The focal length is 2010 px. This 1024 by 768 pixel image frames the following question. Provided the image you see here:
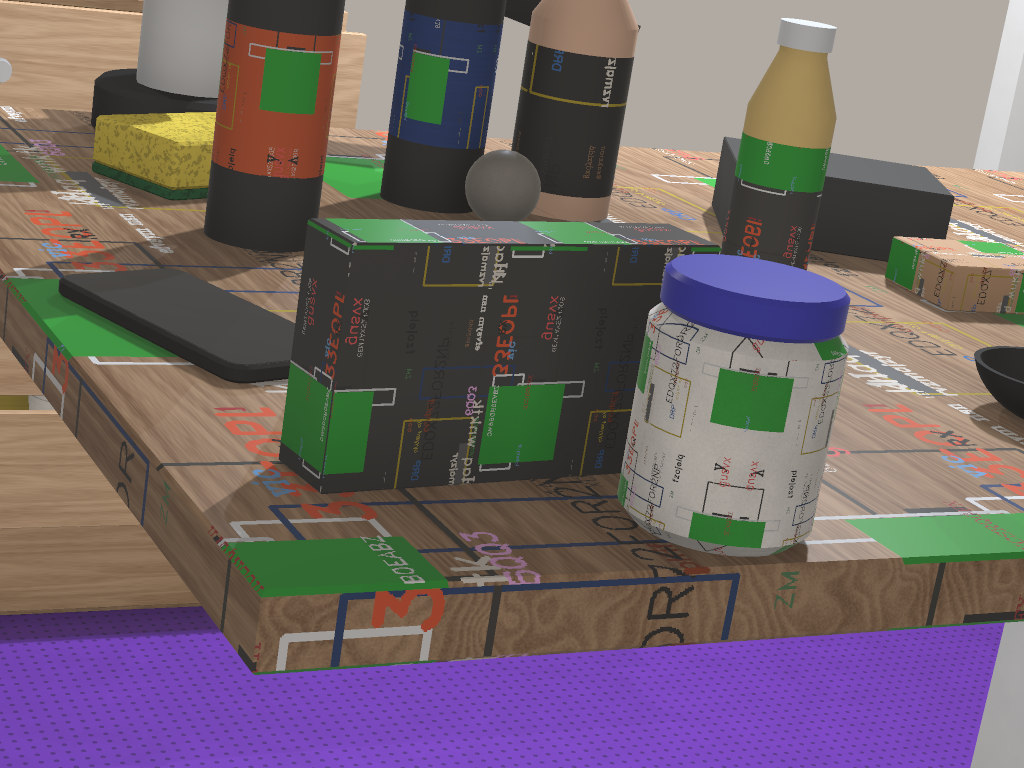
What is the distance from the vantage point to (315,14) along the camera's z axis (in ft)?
3.363

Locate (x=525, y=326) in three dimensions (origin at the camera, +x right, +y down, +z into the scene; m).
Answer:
(0.005, -0.021, 0.744)

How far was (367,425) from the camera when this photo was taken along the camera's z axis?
72.1 centimetres

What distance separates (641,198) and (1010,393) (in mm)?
458

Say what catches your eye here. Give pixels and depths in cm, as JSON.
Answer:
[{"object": "ball", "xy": [502, 186], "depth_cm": 117.8}, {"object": "bottle", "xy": [784, 150], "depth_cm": 106.5}]

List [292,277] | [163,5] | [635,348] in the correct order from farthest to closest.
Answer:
[163,5] > [292,277] > [635,348]

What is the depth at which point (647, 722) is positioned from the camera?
250.1 centimetres

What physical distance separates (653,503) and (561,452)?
0.062 metres

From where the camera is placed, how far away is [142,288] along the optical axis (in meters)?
0.919

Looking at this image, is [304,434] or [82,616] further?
[82,616]

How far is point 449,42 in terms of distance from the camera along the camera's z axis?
3.884 feet

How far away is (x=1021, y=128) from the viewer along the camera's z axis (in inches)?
121.73

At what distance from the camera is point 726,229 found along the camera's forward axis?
43.23 inches

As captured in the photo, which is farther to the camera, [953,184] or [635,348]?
[953,184]

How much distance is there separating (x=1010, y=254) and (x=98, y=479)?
1.429 meters

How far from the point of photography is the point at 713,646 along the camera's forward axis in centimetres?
276.1

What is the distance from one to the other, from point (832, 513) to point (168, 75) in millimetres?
643

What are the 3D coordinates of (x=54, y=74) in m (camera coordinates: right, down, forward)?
(-0.508, -0.343, 2.226)
